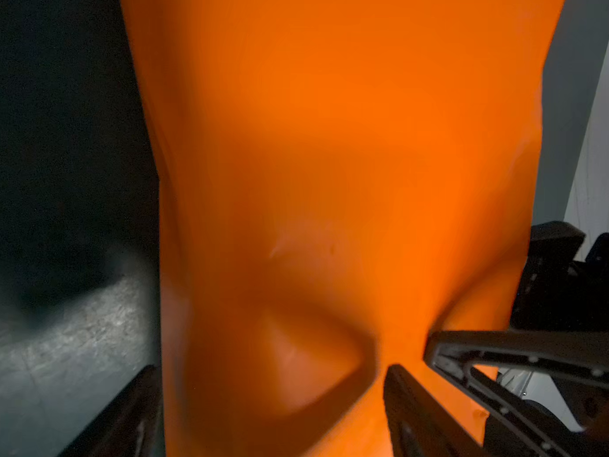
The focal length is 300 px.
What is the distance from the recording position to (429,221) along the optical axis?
0.103m

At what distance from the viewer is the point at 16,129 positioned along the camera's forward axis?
81 millimetres

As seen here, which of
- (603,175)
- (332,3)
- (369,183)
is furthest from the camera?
(603,175)

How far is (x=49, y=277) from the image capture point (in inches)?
3.76

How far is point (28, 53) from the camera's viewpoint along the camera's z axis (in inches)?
3.08

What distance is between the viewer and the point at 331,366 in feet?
0.318

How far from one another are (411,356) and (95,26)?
0.509ft

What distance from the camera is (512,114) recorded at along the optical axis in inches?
4.37

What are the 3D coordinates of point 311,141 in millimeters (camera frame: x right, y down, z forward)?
(1, -20, 71)

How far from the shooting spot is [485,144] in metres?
0.108

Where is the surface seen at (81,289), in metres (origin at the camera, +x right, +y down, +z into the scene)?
(-0.084, 0.022, 0.103)

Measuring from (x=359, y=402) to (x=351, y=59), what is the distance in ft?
0.323

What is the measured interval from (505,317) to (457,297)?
47mm

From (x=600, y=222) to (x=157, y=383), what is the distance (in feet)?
2.387

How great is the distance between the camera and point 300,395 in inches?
3.72

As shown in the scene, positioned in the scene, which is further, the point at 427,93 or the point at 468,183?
the point at 468,183

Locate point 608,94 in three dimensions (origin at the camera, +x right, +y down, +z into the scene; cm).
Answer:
(45.4, -19.0, 49.2)

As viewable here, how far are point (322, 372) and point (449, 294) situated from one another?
0.200 ft

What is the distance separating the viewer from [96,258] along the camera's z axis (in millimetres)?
104

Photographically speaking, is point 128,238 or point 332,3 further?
point 128,238

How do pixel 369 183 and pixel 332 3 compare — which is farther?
pixel 369 183

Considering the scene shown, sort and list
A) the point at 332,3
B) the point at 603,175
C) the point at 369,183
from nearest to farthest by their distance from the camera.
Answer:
the point at 332,3
the point at 369,183
the point at 603,175

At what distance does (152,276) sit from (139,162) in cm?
4.5
